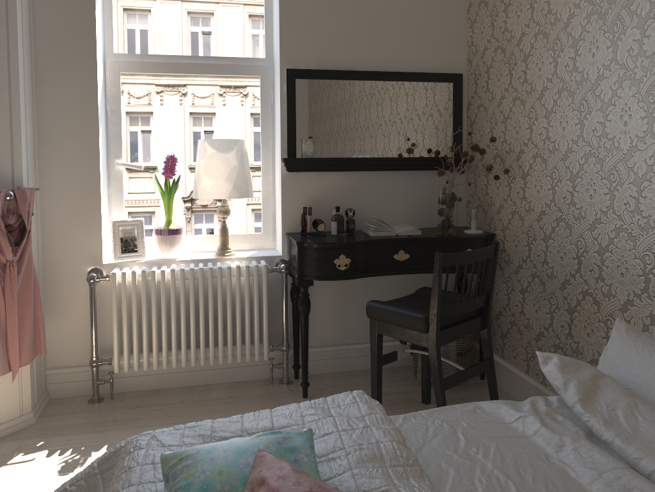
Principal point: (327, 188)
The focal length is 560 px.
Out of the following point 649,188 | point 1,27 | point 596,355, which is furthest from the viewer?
point 1,27

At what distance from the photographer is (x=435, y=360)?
2315 mm

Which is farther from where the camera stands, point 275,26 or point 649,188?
point 275,26

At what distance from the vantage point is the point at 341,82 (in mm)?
3202

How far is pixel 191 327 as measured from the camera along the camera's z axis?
293 centimetres

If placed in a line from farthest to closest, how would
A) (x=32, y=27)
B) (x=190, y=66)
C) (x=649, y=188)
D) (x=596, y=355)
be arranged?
(x=190, y=66) > (x=32, y=27) > (x=596, y=355) > (x=649, y=188)

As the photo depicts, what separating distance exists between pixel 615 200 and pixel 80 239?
2527 millimetres

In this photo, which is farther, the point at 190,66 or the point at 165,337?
the point at 190,66

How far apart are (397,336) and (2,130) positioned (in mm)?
1976

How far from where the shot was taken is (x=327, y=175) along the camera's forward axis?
3.22m

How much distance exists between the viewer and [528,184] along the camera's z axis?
9.07 ft

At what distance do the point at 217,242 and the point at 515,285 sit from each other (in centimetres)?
168

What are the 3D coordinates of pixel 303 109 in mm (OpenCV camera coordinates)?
(-134, -443, 3161)

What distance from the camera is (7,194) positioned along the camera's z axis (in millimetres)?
2488

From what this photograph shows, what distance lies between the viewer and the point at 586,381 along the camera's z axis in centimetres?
162

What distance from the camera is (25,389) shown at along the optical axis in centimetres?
264

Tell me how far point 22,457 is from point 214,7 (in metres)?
2.46

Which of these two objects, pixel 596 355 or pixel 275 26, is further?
pixel 275 26

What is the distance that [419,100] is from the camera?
3312 millimetres

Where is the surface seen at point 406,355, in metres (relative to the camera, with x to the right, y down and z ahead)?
(0.38, 0.80, 2.72)

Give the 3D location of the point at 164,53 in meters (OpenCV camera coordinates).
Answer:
(-0.94, -0.78, 3.26)

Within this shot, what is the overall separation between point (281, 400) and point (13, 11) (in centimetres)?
225

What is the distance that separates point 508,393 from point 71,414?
2206 millimetres
